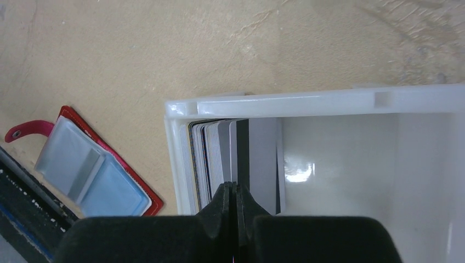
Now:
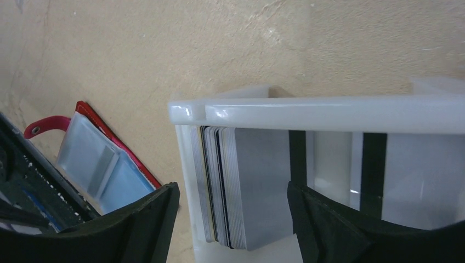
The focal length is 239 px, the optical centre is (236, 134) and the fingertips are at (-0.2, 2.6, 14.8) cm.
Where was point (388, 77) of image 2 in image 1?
[339, 86]
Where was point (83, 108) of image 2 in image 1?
[68, 113]
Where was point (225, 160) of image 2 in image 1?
[210, 153]
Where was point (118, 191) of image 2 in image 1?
[102, 192]
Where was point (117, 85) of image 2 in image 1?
[105, 91]
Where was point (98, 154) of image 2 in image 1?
[83, 157]
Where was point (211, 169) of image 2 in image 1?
[197, 161]
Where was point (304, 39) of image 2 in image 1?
[275, 55]
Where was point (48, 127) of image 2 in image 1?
[29, 132]
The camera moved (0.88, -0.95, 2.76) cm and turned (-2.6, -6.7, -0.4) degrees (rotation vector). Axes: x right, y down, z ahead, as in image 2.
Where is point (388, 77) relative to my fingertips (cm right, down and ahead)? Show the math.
Match in image 1: (339, 86)
Lens distortion: small, but the parallax is too slight for a reliable depth
Estimated depth: about 13.2 cm
Right of the camera = (x - centre x) * depth / focal length = (388 - 236) * 13.2 / 239 = 8.4 cm
Down from the camera = (y - centre y) * depth / focal length = (77 - 134) * 13.2 / 239 = -3.1 cm
From the fingertips = (right, down, depth) - fingertips = (8.4, -3.1, 13.2) - (-0.2, 2.6, 14.8) = (8.6, -5.7, -1.6) cm
Would the fingertips close on that exact spot? no
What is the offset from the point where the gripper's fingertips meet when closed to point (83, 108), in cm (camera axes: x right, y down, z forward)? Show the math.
Match in image 1: (68, 113)
Lens distortion: small
Without the rotation = (68, 113) rotated by (2.6, 6.7, 0.4) degrees = (106, 103)
Disparity in x = 106 - 83 = 23 px
Pixels from centre = 106 - 236 = -130 px
Depth = (focal length * move right - pixels from centre * move ahead) / disparity = (239 * 0.88 - (-130) * 2.76) / 23 = (210.32 - (-358.8)) / 23 = 569.12 / 23 = 24.7 cm
Right of the camera: about -16.1 cm
Down from the camera: about -2.7 cm
From the fingertips = (right, down, depth) - fingertips = (-16.1, -2.7, 24.7) - (-0.2, 2.6, 14.8) = (-15.9, -5.3, 9.9) cm
Would the fingertips close on that exact spot? no
